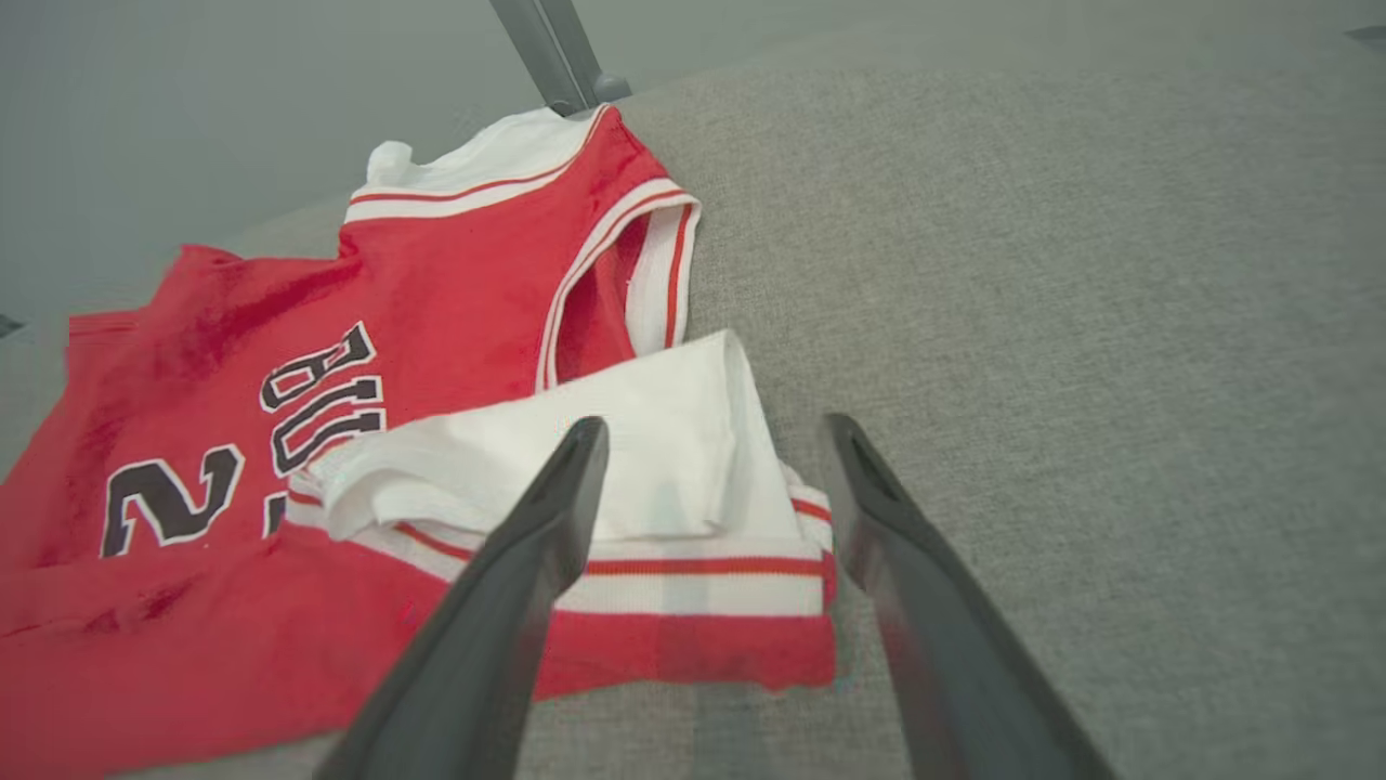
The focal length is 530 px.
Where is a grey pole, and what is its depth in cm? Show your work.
Position in the image: (552, 48)
Opposite edges: (525, 67), (585, 33)
Span in pixels = √((585 - 525)² + (67 - 33)²) = 69 px
Actual span ≈ 7.4 cm
Depth = focal length · actual span / span in pixels = 530 · 7.4 / 69 = 56.8 cm
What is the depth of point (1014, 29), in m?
0.250
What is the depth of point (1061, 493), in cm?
13.9
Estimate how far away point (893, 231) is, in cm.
19.6
